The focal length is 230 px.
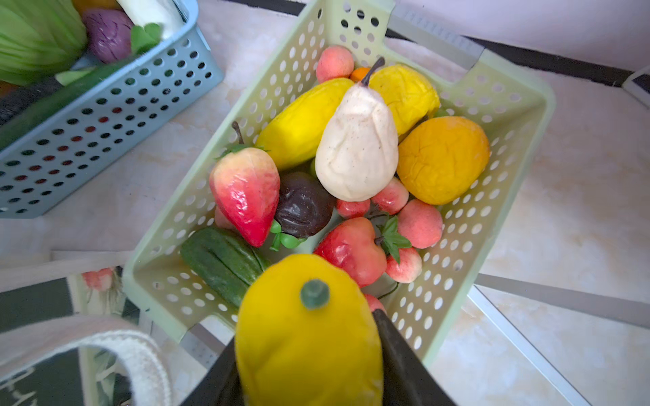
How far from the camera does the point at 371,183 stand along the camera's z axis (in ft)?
0.57

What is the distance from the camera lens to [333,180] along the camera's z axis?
175 mm

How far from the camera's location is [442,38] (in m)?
0.18

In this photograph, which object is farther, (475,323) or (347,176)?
(475,323)

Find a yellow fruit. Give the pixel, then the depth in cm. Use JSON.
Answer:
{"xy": [305, 334], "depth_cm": 6.4}

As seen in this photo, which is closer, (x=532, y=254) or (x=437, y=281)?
(x=437, y=281)

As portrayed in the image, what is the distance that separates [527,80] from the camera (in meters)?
0.17

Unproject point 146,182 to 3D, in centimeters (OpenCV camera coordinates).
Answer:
(-19.7, -1.1, 26.4)

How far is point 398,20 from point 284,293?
22.0cm

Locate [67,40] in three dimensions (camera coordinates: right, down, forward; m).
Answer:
(-0.235, -0.135, 0.214)

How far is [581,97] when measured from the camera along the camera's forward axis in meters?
0.26

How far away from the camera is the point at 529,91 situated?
0.18 metres

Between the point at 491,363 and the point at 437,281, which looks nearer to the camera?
the point at 437,281

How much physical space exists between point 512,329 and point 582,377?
70mm

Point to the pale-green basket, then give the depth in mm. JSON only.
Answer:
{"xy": [493, 217], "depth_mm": 162}

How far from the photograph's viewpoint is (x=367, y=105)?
0.16m

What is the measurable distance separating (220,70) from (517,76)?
0.951 ft

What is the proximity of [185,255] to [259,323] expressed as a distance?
148 millimetres

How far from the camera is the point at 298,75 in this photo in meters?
0.23
